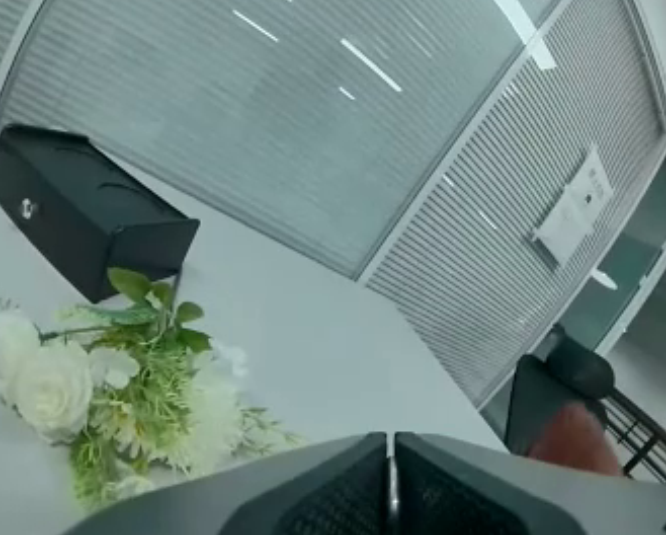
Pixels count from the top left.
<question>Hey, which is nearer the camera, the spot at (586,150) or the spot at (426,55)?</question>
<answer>the spot at (426,55)</answer>
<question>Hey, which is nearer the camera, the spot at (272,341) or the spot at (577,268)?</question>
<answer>the spot at (272,341)</answer>
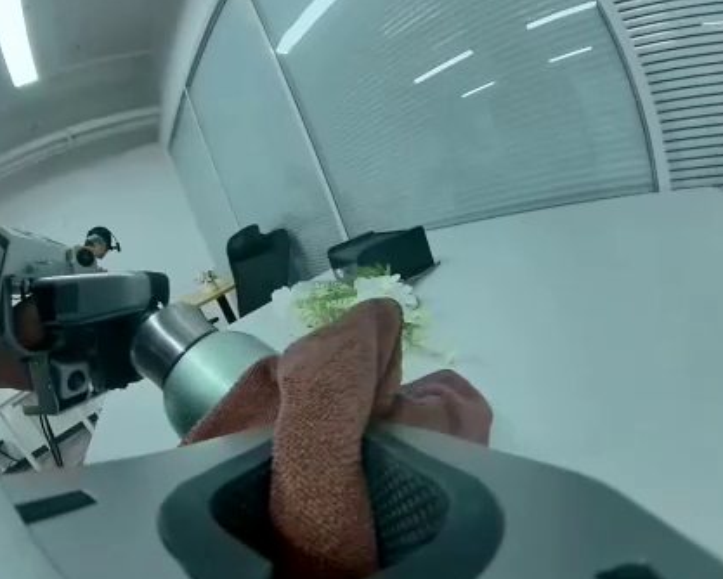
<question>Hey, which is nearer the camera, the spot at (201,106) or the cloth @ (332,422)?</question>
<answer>the cloth @ (332,422)</answer>
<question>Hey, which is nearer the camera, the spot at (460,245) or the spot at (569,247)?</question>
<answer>the spot at (569,247)</answer>
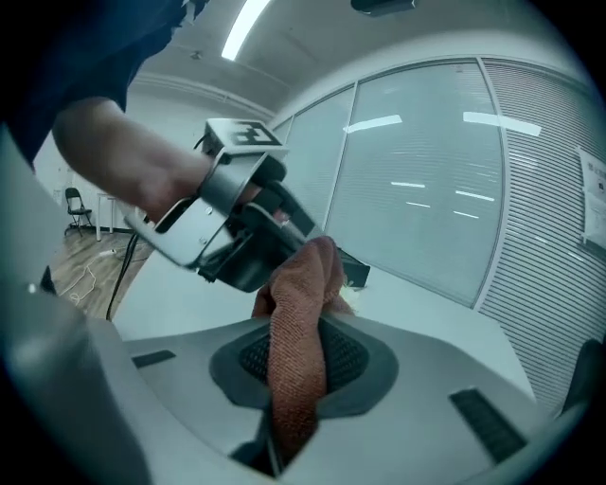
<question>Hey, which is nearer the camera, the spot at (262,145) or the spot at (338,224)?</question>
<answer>the spot at (262,145)</answer>
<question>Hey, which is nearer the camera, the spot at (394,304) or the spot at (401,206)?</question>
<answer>the spot at (394,304)</answer>
